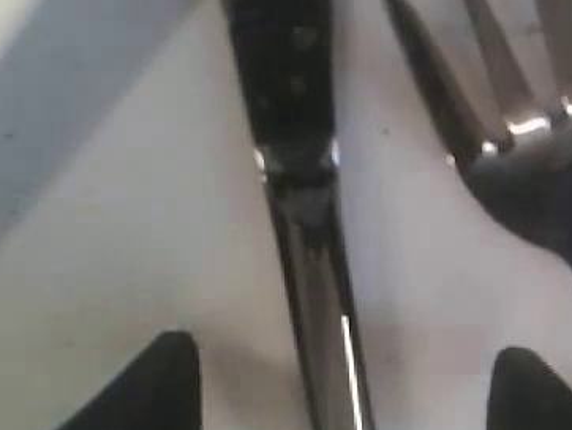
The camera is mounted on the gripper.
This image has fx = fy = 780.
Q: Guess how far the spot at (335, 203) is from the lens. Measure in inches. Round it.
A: 5 in
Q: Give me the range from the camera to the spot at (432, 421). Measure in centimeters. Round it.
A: 13 cm
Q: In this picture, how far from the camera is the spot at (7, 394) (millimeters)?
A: 132 mm
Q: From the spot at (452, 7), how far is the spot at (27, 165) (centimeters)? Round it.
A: 6 cm
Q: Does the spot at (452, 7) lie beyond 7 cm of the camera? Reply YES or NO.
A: YES
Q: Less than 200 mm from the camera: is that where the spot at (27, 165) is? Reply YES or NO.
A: YES
